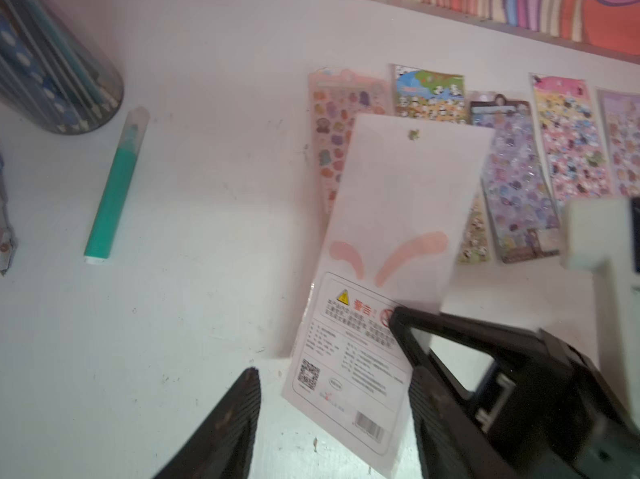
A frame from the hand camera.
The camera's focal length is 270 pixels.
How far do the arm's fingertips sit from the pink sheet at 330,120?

The gap is 26.5 cm.

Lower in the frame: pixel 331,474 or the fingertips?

Pixel 331,474 is lower in the frame.

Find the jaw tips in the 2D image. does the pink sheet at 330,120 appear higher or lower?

The pink sheet at 330,120 is higher in the 2D image.

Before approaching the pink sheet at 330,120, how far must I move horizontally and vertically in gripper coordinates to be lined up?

You'd move 0.2 cm to the left and 5.6 cm up.

